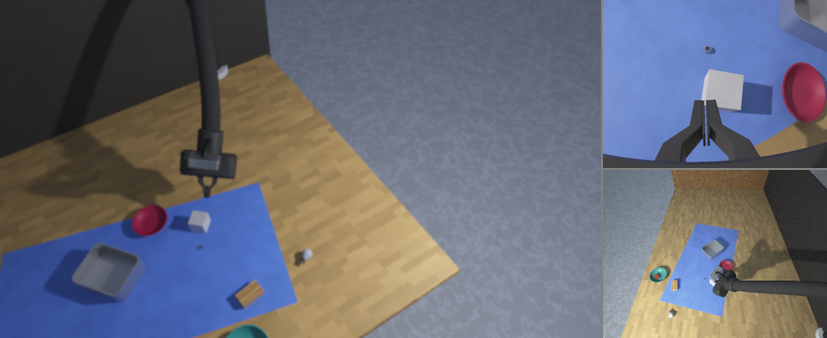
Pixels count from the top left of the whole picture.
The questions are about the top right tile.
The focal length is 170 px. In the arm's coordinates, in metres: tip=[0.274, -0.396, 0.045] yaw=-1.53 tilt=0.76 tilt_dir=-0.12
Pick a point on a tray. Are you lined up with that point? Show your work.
Tray: pixel (812, 12)
Going straight down, the gripper lands at: (693, 113)
Offset right in the image ≈ 0.254 m
Offset up in the image ≈ 0.187 m
Image right, in the arm's axes = (cos(yaw), sin(yaw)) = (cos(-1.53), sin(-1.53)) = (0.041, -0.999)
Image up, in the arm's axes = (-sin(yaw), cos(yaw)) = (0.999, 0.041)
Move = offset right * image right + offset up * image up = 0.254 * (0.041, -0.999) + 0.187 * (0.999, 0.041) = (0.197, -0.246) m
Target = tip + move = (0.274, -0.396) + (0.197, -0.246) = (0.471, -0.642) m
Length of the move = sqrt(0.197^2 + (-0.246)^2) = 0.315 m
Lined up (within 0.02 m)? 0.315 >= 0.02, so no
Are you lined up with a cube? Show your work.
Cube: pixel (723, 90)
Going straight down, the gripper lands at: (693, 113)
Offset right in the image ≈ 0.031 m
Offset up in the image ≈ 0.023 m
Image right, in the arm's axes = (cos(yaw), sin(yaw)) = (cos(-1.53), sin(-1.53)) = (0.041, -0.999)
Image up, in the arm's axes = (-sin(yaw), cos(yaw)) = (0.999, 0.041)
Move = offset right * image right + offset up * image up = 0.031 * (0.041, -0.999) + 0.023 * (0.999, 0.041) = (0.024, -0.030) m
Target = tip + move = (0.274, -0.396) + (0.024, -0.030) = (0.298, -0.426) m
Length of the move = sqrt(0.024^2 + (-0.030)^2) = 0.038 m
Lined up (within 0.02 m)? 0.038 >= 0.02, so no
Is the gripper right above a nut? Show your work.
Nut: pixel (708, 47)
Going straight down, the gripper lands at: (693, 113)
Offset right in the image ≈ 0.023 m
Offset up in the image ≈ 0.090 m
Image right, in the arm's axes = (cos(yaw), sin(yaw)) = (cos(-1.53), sin(-1.53)) = (0.041, -0.999)
Image up, in the arm's axes = (-sin(yaw), cos(yaw)) = (0.999, 0.041)
Move = offset right * image right + offset up * image up = 0.023 * (0.041, -0.999) + 0.090 * (0.999, 0.041) = (0.091, -0.019) m
Target = tip + move = (0.274, -0.396) + (0.091, -0.019) = (0.365, -0.415) m
Length of the move = sqrt(0.091^2 + (-0.019)^2) = 0.093 m
Lined up (within 0.02 m)? 0.093 >= 0.02, so no
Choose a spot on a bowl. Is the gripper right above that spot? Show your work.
Bowl: pixel (804, 92)
Going straight down, the gripper lands at: (693, 113)
Offset right in the image ≈ 0.176 m
Offset up in the image ≈ 0.020 m
Image right, in the arm's axes = (cos(yaw), sin(yaw)) = (cos(-1.53), sin(-1.53)) = (0.041, -0.999)
Image up, in the arm's axes = (-sin(yaw), cos(yaw)) = (0.999, 0.041)
Move = offset right * image right + offset up * image up = 0.176 * (0.041, -0.999) + 0.020 * (0.999, 0.041) = (0.027, -0.175) m
Target = tip + move = (0.274, -0.396) + (0.027, -0.175) = (0.301, -0.571) m
Length of the move = sqrt(0.027^2 + (-0.175)^2) = 0.177 m
Lined up (within 0.02 m)? 0.177 >= 0.02, so no
